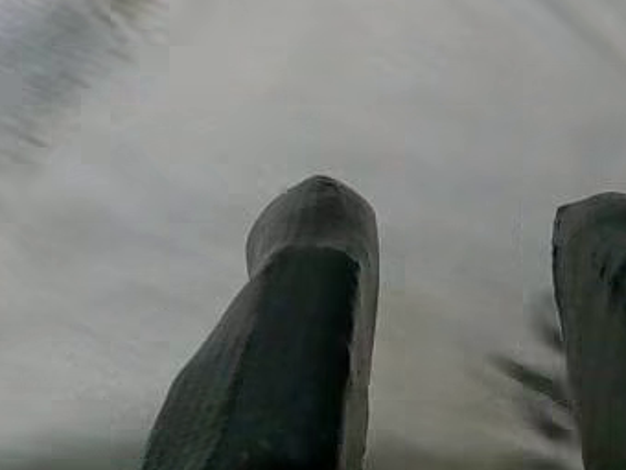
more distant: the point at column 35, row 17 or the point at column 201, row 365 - The point at column 35, row 17
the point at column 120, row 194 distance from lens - 0.209 m
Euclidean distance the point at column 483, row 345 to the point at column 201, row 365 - 0.119 m
